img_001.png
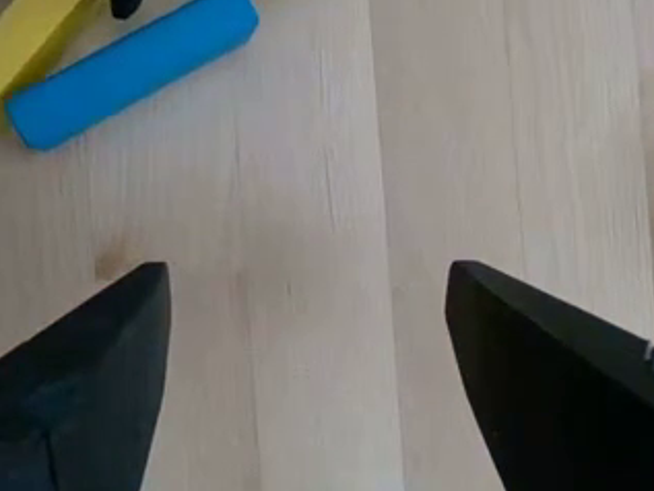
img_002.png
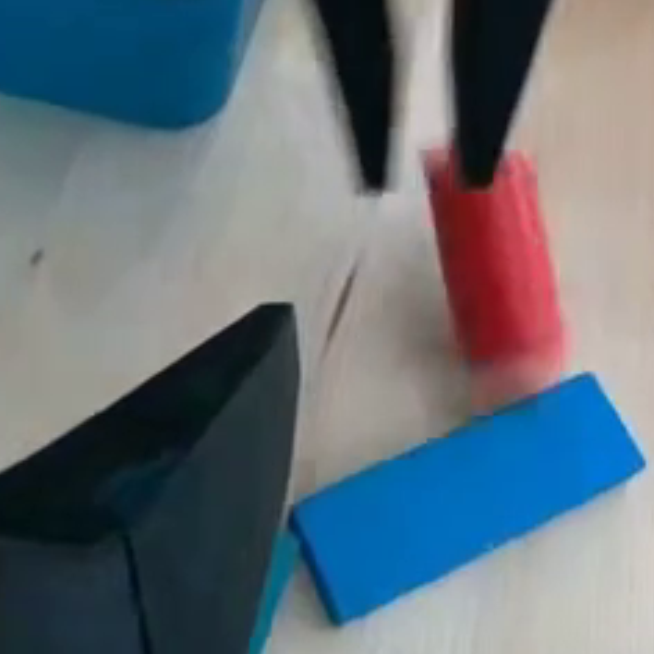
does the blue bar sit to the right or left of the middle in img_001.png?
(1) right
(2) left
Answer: 2
